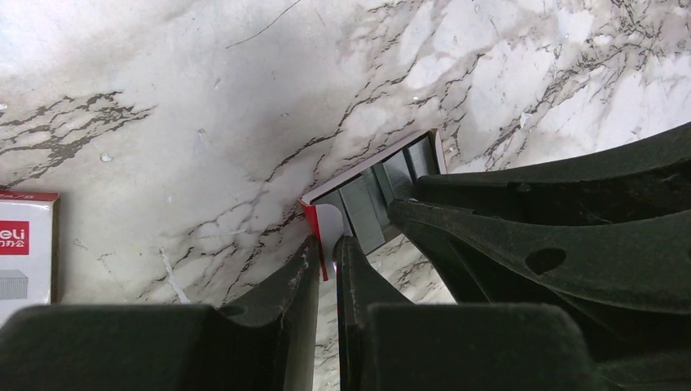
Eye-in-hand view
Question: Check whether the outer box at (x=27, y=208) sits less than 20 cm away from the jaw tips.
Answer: Yes

